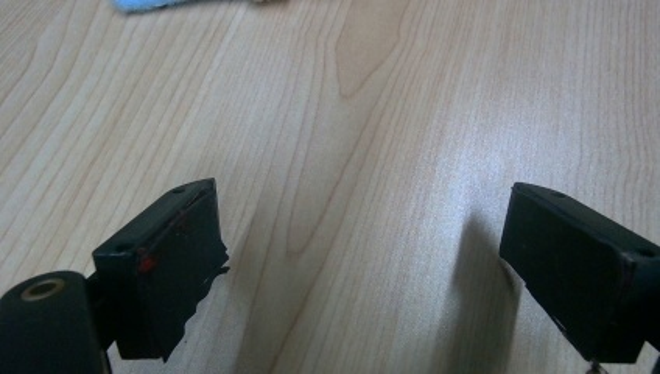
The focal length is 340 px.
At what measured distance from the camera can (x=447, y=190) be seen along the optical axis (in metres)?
0.109

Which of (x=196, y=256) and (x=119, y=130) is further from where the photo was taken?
(x=119, y=130)

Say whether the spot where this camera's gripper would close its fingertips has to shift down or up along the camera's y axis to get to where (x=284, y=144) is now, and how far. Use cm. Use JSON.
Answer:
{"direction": "up", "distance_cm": 2.2}

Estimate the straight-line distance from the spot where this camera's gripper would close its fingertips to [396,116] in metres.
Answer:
0.036

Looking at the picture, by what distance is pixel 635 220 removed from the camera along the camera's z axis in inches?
4.07

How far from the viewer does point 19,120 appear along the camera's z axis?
4.98 inches

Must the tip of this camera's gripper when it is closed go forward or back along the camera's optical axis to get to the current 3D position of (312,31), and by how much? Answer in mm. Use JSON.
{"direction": "forward", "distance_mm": 20}

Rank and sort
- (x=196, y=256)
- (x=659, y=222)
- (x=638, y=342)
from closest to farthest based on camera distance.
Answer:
(x=638, y=342) → (x=196, y=256) → (x=659, y=222)

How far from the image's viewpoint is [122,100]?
127mm

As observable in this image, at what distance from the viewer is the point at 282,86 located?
126mm

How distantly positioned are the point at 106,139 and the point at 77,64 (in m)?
0.040

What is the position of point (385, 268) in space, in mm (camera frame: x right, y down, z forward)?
(17, 25, 102)

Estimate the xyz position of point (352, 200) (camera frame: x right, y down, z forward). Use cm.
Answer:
(0.7, 0.4, 11.0)

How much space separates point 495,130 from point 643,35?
0.071m

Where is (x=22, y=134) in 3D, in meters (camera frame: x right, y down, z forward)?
(-0.114, -0.019, 0.124)

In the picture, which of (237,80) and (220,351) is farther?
(237,80)

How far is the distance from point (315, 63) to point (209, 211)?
7.2 cm

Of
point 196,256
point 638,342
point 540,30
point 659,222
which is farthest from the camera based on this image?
point 540,30

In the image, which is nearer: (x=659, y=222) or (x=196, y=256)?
(x=196, y=256)

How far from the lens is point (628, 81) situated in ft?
0.392

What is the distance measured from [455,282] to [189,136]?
0.101 meters

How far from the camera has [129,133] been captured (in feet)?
0.400

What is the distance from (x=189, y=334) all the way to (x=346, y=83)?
98 millimetres

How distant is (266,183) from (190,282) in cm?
4.3

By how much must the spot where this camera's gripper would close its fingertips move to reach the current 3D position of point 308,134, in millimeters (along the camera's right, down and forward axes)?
(-17, -26, 5)

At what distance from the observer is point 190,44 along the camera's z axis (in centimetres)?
13.5

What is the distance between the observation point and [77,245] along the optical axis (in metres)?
0.109
